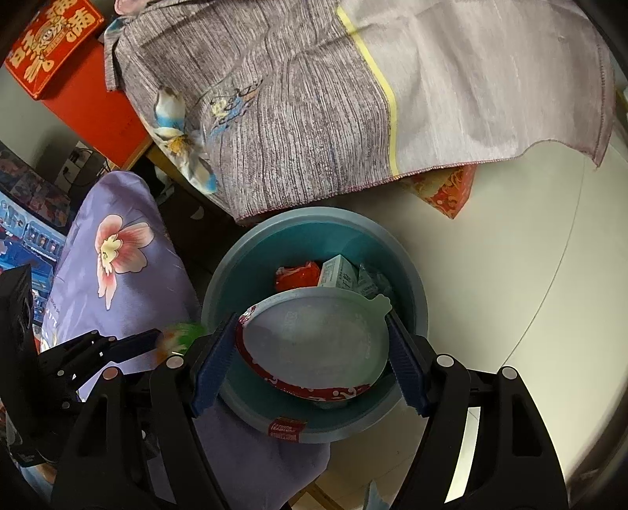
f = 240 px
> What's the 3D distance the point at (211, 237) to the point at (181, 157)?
approximately 0.35 m
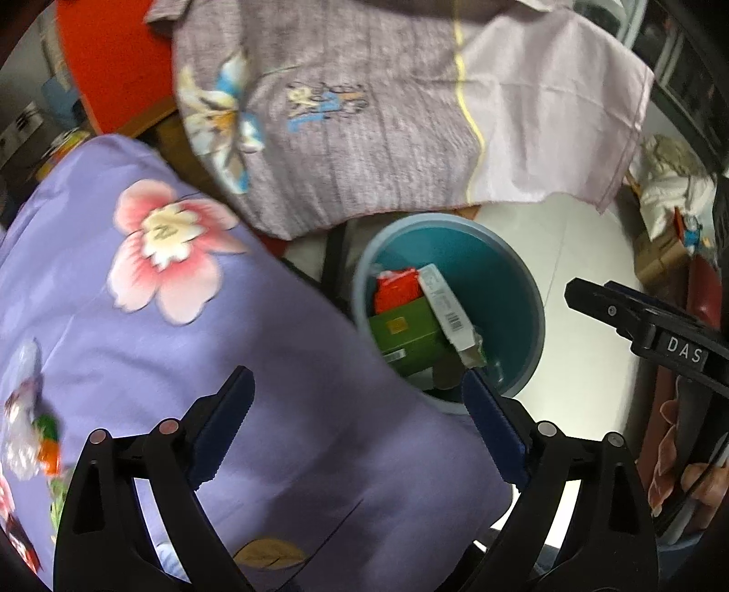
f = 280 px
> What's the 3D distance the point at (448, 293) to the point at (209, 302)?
approximately 0.28 m
